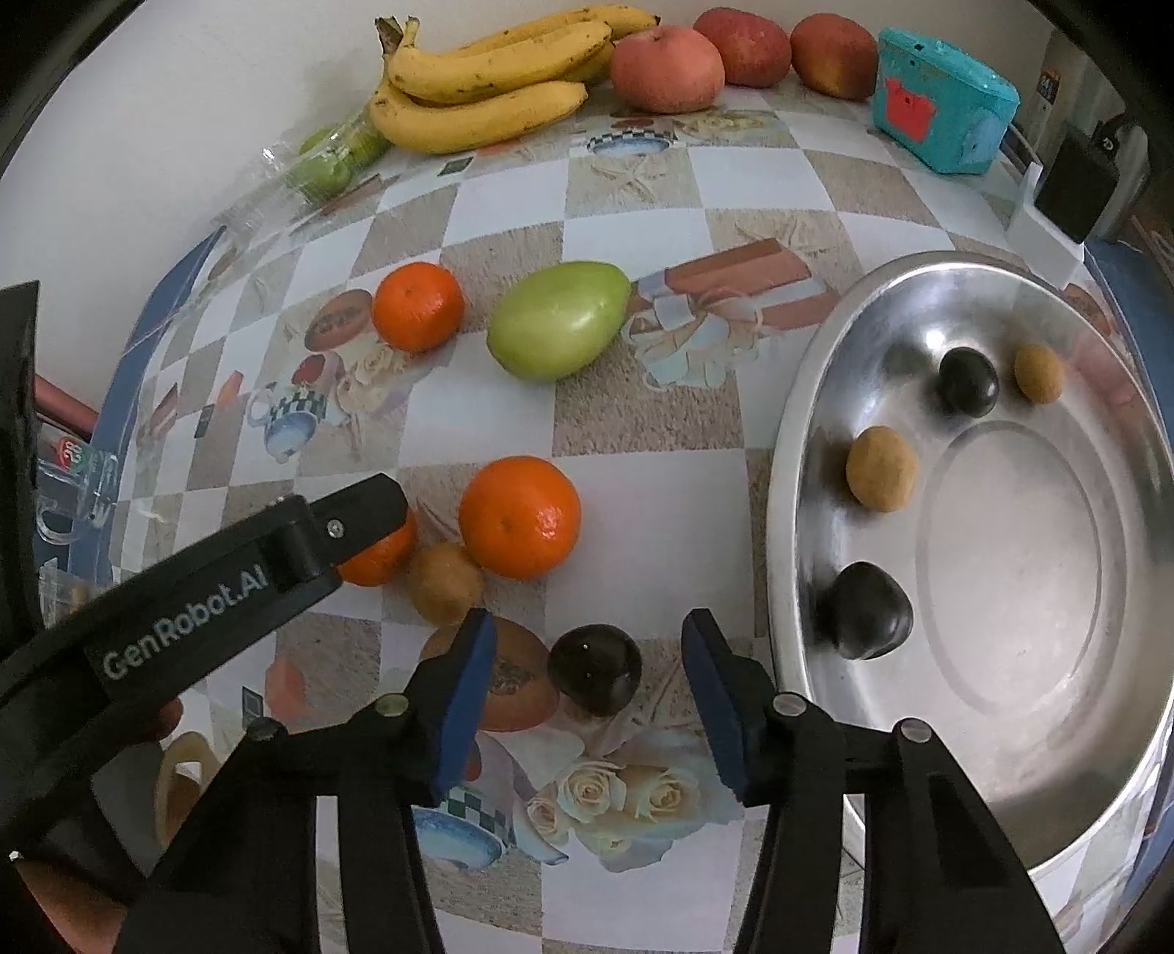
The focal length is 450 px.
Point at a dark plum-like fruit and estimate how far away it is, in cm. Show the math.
Location: (593, 664)
Endpoints: (561, 636), (633, 695)
Size in pixels = sqrt((633 - 561)^2 + (695 - 636)^2) = 93 px
Actual size ≈ 2.6 cm
Distance = focal length * actual size / size in pixels = 450 * 2.6 / 93 = 12.6 cm
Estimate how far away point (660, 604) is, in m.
0.138
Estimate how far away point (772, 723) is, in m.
0.071
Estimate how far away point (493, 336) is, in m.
0.142
